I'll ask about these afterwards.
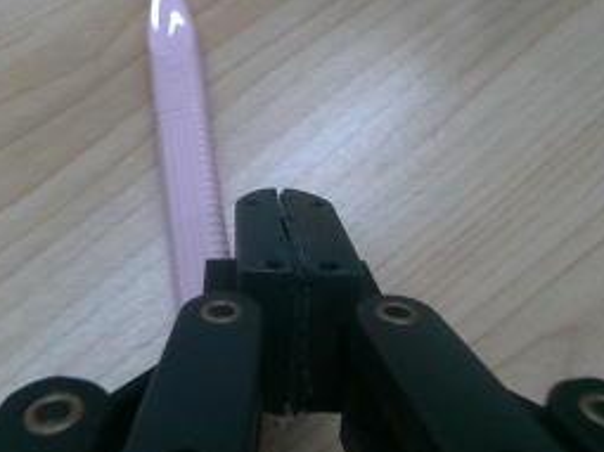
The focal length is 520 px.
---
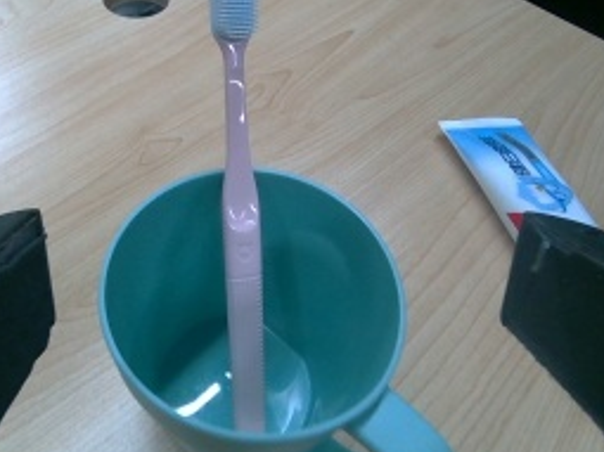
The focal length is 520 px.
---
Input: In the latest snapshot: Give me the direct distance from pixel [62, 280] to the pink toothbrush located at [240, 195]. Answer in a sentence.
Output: I'd say 132mm.
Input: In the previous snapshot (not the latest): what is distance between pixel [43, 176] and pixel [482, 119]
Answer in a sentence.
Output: It's about 110mm.
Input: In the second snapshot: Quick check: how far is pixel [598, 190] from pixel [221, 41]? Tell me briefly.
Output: Just about 279mm.
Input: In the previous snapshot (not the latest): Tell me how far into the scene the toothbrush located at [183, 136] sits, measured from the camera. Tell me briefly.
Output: 120mm.
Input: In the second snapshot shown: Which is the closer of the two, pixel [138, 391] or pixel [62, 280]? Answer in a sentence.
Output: The nearer one is pixel [138, 391].
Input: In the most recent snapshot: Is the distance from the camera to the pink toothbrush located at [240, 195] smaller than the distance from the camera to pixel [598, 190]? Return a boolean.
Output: true
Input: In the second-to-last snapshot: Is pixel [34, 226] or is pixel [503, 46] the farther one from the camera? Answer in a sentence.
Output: Pixel [503, 46] is the farther one.
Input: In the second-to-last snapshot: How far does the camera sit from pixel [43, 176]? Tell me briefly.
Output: Maybe 115mm.
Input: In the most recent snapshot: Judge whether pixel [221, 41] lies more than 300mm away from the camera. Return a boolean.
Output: false
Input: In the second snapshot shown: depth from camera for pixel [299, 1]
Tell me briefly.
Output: 403mm, roughly.
